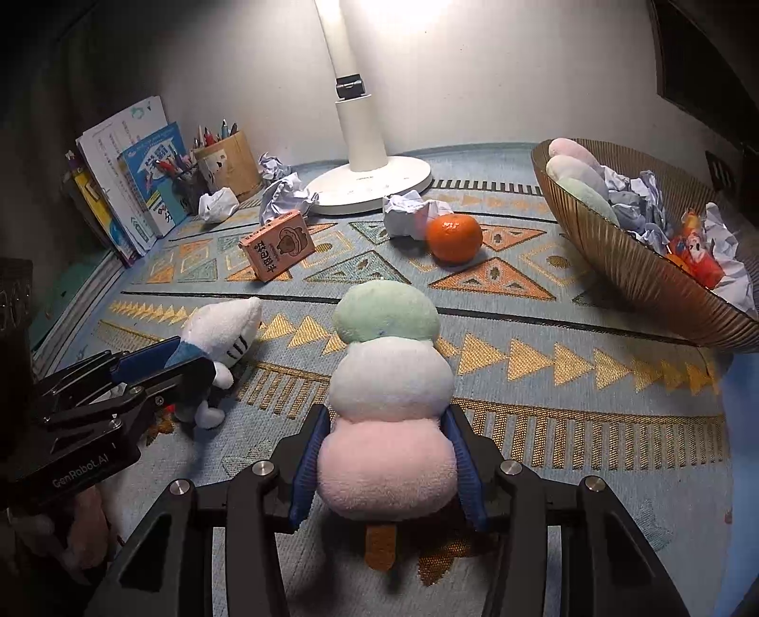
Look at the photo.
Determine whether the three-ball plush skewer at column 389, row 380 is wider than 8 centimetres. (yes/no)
no
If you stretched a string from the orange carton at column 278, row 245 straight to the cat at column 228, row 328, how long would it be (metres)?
about 0.102 metres
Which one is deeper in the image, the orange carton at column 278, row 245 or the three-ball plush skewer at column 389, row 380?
the orange carton
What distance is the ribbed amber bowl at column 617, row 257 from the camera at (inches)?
about 4.2 inches
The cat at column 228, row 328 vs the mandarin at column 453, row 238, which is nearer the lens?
the cat
